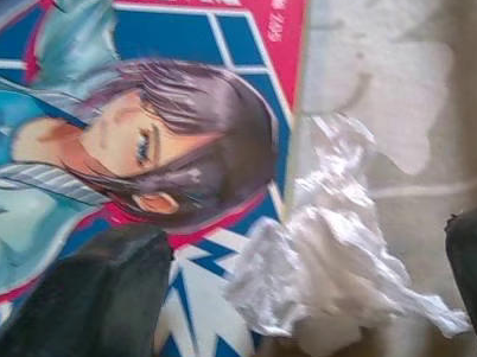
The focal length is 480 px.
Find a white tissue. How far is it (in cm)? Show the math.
Position in the image: (323, 268)
Opposite edges: (235, 306), (380, 229)
Span in the image = √((380 − 235)² + (306 − 229)²) = 164 px
Actual span ≈ 3.7 cm
Depth = focal length × actual span ÷ span in the image = 480 × 3.7 ÷ 164 = 10.8 cm
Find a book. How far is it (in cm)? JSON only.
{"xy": [116, 95], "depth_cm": 12.5}
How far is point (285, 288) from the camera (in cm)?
10.7
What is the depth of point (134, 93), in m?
0.125
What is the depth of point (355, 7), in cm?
13.2
